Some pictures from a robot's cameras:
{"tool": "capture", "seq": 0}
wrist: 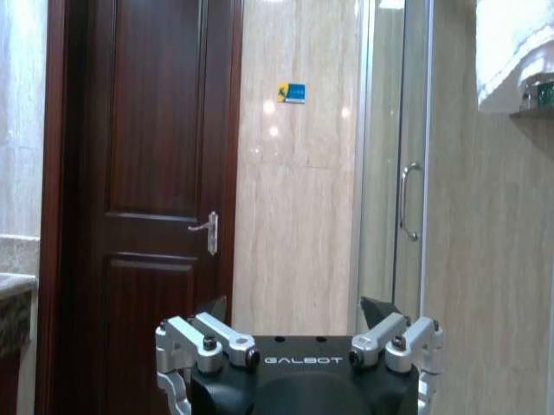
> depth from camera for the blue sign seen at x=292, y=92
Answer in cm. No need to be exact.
About 124 centimetres.
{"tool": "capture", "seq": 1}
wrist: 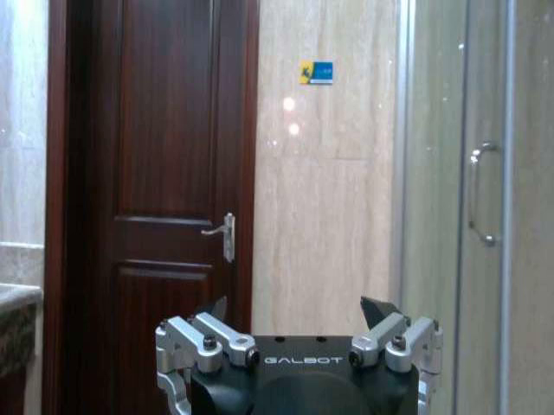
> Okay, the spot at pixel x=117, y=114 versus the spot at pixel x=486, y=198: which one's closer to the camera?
The spot at pixel x=486, y=198.
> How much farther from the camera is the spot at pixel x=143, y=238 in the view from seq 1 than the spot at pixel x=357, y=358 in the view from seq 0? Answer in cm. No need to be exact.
108 centimetres.
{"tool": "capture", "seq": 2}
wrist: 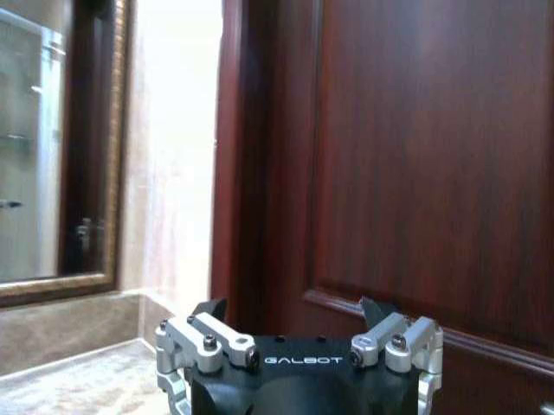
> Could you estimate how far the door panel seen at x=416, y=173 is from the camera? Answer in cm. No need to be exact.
About 49 centimetres.
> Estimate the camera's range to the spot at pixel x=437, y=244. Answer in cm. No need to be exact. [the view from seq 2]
About 46 centimetres.
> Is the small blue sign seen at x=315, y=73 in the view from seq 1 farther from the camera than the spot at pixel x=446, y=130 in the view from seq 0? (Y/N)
N.
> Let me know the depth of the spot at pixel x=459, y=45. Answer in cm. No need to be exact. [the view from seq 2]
About 45 centimetres.
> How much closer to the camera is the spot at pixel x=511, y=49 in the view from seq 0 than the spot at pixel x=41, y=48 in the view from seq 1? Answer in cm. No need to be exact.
67 centimetres.
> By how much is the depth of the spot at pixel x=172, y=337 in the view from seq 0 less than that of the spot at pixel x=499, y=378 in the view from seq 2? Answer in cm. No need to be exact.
26 centimetres.
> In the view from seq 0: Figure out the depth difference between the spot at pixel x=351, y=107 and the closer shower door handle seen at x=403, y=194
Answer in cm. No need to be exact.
About 44 centimetres.
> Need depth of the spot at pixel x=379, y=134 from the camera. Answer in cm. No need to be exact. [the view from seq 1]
About 107 centimetres.
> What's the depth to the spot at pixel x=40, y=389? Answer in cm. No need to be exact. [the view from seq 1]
About 112 centimetres.
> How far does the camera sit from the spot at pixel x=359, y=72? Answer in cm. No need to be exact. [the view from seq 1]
About 107 centimetres.
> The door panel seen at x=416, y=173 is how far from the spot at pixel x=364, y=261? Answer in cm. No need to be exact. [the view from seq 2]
About 15 centimetres.
